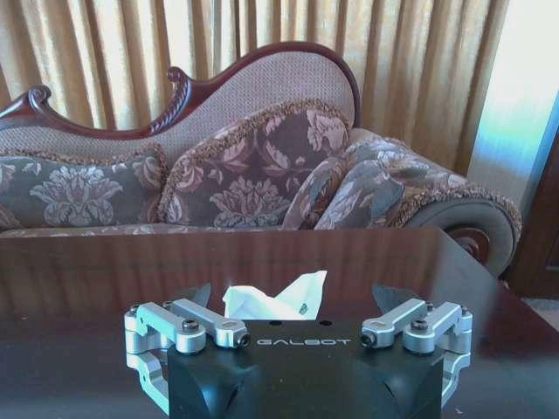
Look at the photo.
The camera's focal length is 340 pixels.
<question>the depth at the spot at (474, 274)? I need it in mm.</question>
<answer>359 mm</answer>
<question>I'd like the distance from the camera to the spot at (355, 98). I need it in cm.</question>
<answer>153.2 cm</answer>
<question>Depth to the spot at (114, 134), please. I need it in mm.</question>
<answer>1489 mm</answer>
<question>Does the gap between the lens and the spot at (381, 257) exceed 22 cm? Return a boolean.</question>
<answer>True</answer>
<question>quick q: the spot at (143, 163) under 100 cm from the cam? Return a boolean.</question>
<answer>False</answer>
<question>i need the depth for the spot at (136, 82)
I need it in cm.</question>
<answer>190.4 cm</answer>
